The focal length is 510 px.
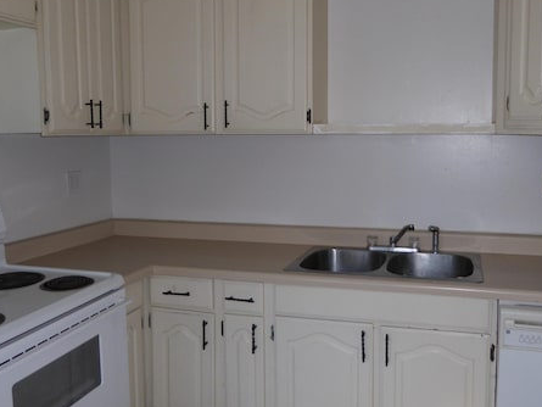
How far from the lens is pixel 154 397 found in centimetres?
233

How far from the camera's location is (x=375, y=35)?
2358mm

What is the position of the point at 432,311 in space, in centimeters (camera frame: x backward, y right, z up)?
(-190, 61, -41)

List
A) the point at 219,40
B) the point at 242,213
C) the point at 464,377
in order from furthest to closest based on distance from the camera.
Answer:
the point at 242,213
the point at 219,40
the point at 464,377

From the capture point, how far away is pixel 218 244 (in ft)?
8.57

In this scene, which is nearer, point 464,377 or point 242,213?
point 464,377

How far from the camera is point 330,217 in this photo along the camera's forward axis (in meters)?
2.56

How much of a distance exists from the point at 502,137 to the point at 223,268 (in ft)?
4.57

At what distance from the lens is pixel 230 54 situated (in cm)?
227

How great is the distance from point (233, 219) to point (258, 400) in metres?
0.93

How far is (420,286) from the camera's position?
188 cm

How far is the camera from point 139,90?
2.45 metres

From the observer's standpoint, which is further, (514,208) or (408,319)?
(514,208)

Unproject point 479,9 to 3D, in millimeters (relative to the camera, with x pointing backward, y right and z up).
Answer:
(-2191, 942, 879)

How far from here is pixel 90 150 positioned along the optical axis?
9.12 feet

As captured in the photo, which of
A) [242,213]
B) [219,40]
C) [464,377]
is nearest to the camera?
[464,377]

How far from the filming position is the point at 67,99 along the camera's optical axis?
84.1 inches

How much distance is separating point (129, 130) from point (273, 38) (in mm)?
840

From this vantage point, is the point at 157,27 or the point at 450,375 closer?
the point at 450,375

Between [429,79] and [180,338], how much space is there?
162cm

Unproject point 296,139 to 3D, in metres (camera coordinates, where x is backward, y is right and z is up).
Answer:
(-2.56, 0.13, 0.33)

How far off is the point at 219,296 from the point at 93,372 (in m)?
0.56

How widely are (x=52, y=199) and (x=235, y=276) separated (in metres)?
1.06
